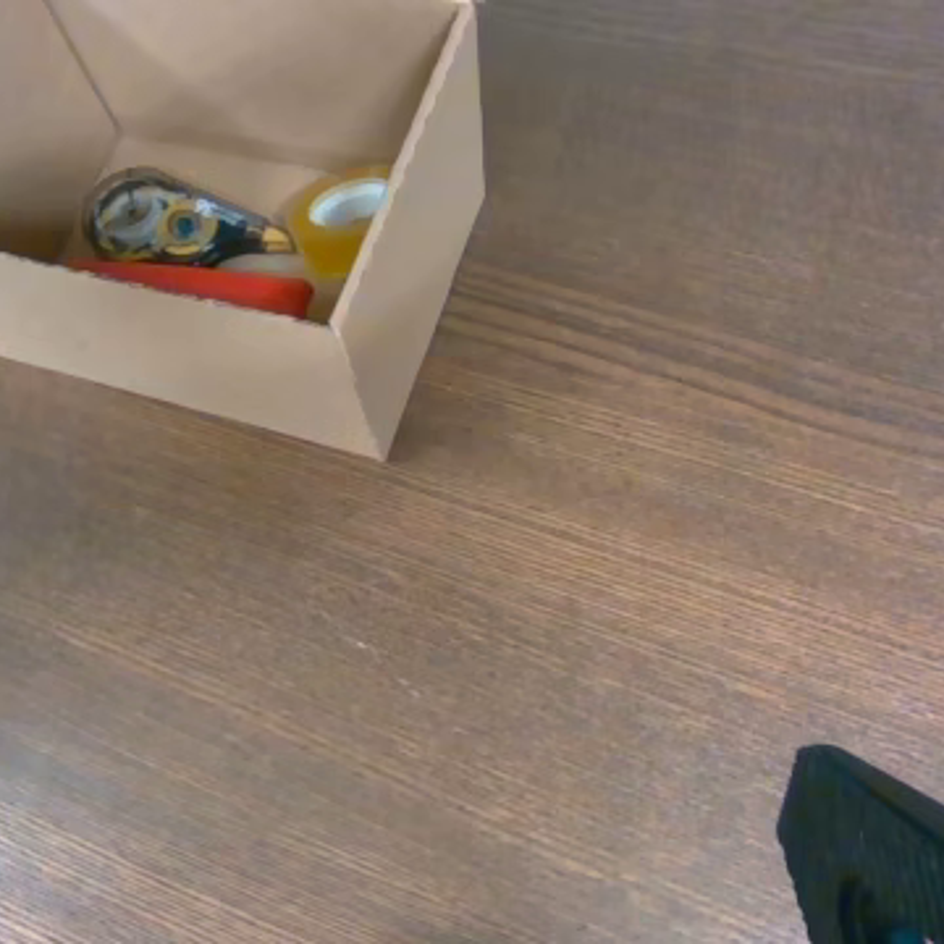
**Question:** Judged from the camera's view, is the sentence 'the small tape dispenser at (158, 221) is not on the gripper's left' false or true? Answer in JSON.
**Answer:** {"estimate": "false"}

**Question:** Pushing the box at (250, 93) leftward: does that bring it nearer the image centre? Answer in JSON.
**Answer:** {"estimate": "no"}

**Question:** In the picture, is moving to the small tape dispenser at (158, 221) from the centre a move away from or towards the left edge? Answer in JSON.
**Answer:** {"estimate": "towards"}

